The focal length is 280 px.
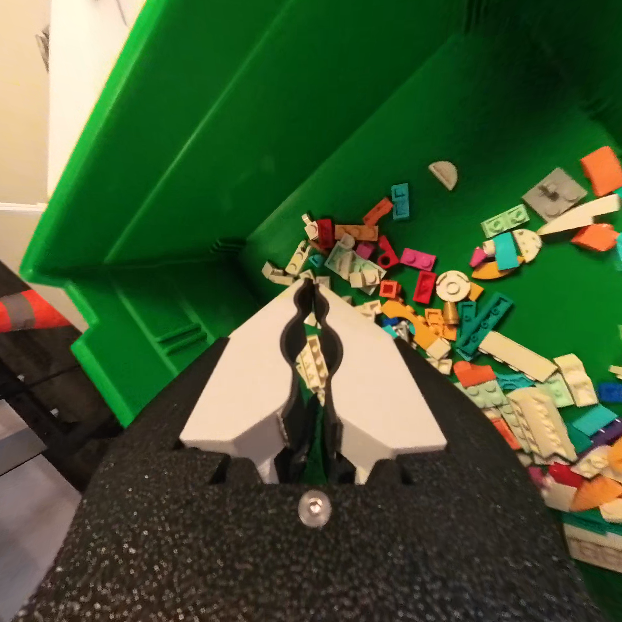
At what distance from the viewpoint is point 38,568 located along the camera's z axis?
4.995ft

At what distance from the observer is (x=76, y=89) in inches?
7.82

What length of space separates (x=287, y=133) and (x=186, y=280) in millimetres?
91

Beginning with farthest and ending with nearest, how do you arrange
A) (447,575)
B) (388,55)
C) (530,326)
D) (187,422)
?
(530,326) > (388,55) > (187,422) > (447,575)

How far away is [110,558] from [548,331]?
0.569 ft

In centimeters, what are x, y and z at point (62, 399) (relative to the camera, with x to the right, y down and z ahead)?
(-156.3, 55.4, 175.4)

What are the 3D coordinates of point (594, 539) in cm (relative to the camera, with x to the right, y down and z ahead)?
(14.1, 11.4, 13.8)

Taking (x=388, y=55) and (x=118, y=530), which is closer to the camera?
(x=118, y=530)

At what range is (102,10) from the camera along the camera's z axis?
176mm

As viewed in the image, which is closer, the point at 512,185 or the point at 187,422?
the point at 187,422

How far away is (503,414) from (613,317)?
0.213ft

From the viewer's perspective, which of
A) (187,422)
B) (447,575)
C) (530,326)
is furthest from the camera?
(530,326)

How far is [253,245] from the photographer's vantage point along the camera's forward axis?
0.596 ft

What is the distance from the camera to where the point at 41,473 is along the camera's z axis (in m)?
1.847

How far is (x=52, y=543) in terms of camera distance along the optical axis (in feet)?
5.314

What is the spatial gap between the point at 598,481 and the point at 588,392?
49 mm

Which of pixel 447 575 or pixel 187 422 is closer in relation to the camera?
pixel 447 575

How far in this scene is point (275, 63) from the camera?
0.089 meters

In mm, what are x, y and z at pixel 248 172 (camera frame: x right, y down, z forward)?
(-28, -63, 127)

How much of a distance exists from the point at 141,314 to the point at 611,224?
20.8 centimetres

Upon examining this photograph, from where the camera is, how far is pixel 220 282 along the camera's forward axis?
0.174 metres

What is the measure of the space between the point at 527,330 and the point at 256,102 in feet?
0.505

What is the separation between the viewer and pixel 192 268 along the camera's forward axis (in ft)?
0.538
